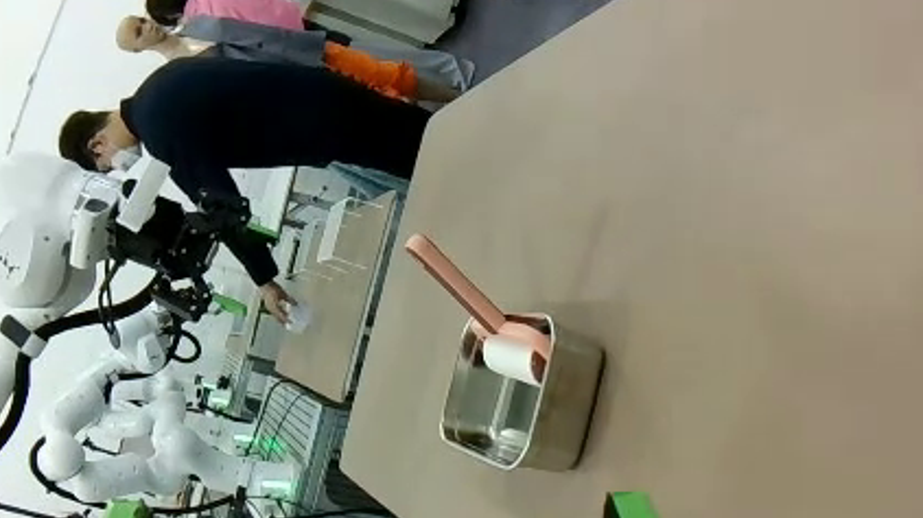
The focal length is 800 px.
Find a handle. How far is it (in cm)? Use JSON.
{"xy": [434, 261], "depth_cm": 64.6}
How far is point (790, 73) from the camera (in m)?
0.481
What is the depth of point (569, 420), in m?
0.596
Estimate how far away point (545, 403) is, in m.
0.584
